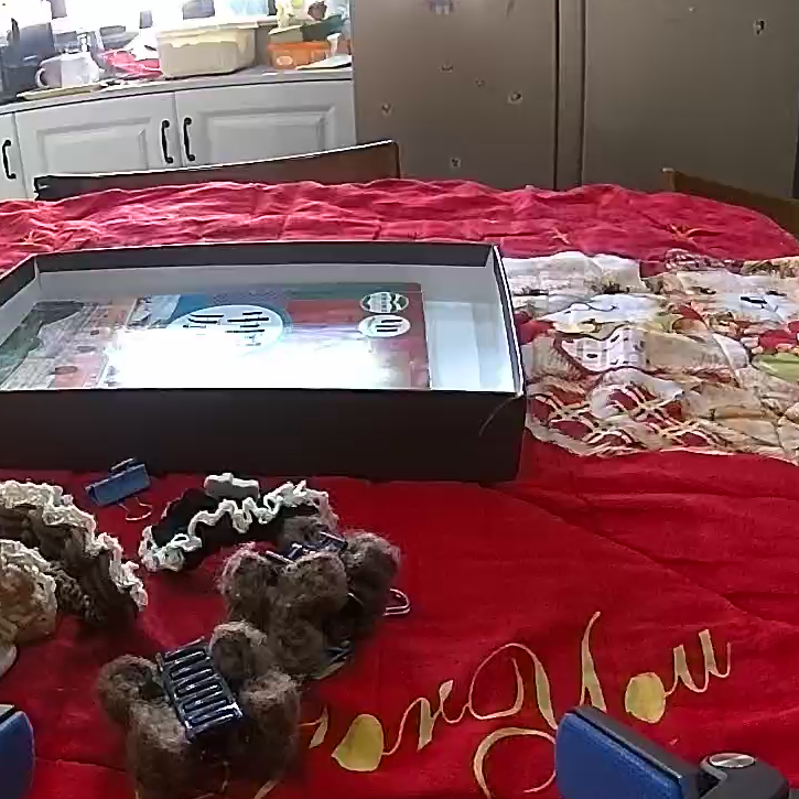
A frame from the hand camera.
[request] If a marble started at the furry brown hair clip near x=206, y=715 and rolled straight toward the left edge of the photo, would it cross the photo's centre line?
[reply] No
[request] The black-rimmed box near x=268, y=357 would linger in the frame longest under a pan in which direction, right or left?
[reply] Left
